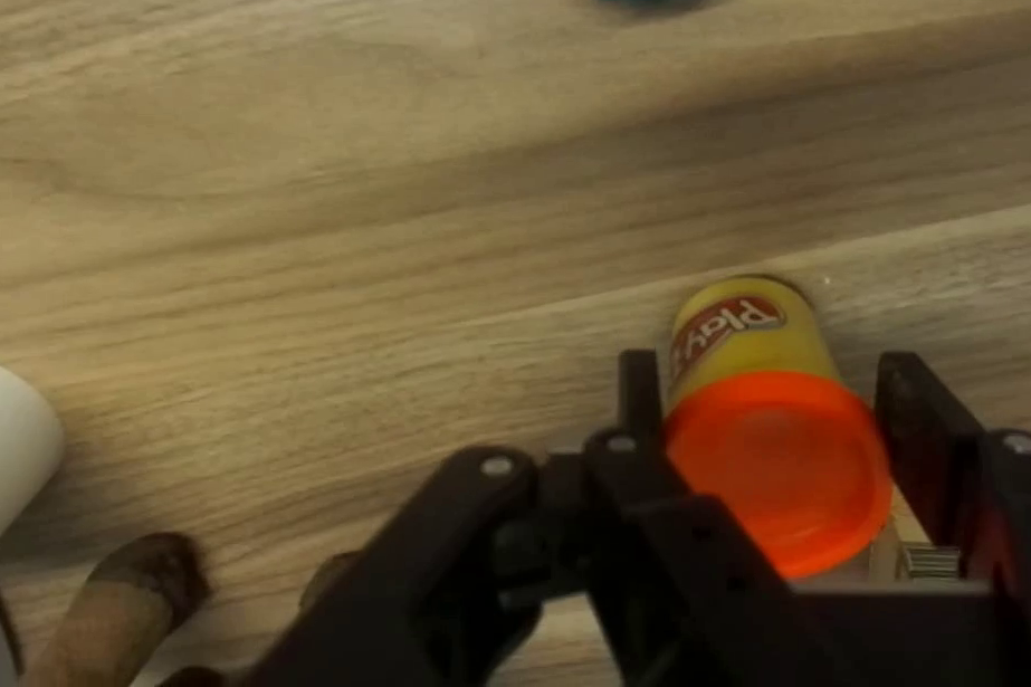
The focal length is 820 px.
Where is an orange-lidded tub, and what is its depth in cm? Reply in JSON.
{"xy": [770, 429], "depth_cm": 15.4}
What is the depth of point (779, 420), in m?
0.15
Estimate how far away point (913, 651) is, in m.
0.09
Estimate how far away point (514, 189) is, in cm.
20.2
